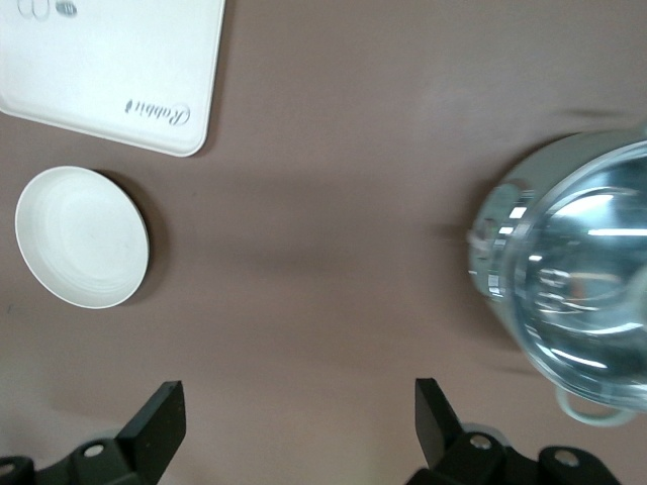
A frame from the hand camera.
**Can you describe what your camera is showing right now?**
I'm looking down at a plain brownish surface with a small round white dish and part of a white rectangular board or tray on the left. On the right is a pale green pot with a clear, shiny lid, partly out of view. Two black gripper fingers reach in from the bottom edge.

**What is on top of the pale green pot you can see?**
A clear, shiny lid is on top of the pale green pot.

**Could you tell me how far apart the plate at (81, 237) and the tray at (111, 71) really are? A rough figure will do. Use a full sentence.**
The straight-line distance between the plate at (81, 237) and the tray at (111, 71) is 23cm.

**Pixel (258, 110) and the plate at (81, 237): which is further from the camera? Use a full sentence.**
From the camera's viewpoint, the farther of pixel (258, 110) and the plate at (81, 237) is the plate at (81, 237).

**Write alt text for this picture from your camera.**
Top-down view of kitchen items on a brownish surface, with black gripper fingers at the bottom edge.

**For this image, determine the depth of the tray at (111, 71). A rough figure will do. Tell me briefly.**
The depth of the tray at (111, 71) is 48cm.

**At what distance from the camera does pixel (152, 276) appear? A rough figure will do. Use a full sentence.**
Judging by eye, pixel (152, 276) is 55cm from the camera.

